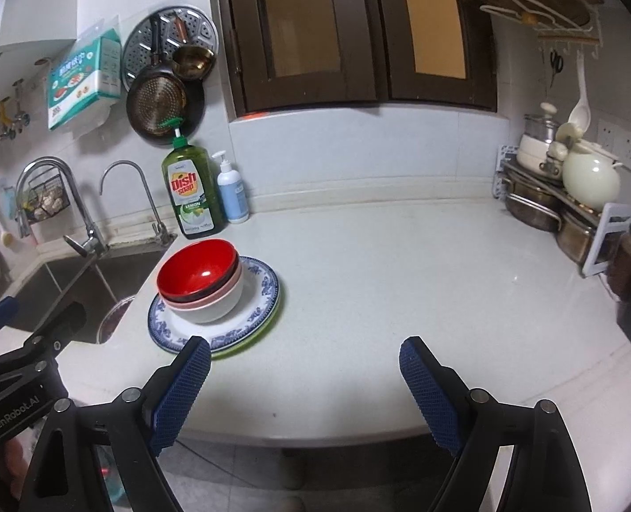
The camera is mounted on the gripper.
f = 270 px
Relative to the camera, the point at (283, 217) sits at a depth of 629 mm.
Between the point at (489, 269) and the point at (435, 422), the nearer to the camera turns out to be the point at (435, 422).
As for the point at (461, 359) and the point at (321, 122), the farther away is the point at (321, 122).
The z-distance from the camera to the point at (234, 55) is 496 mm.
In this image, the depth of the point at (245, 120) is roughly 553 mm.
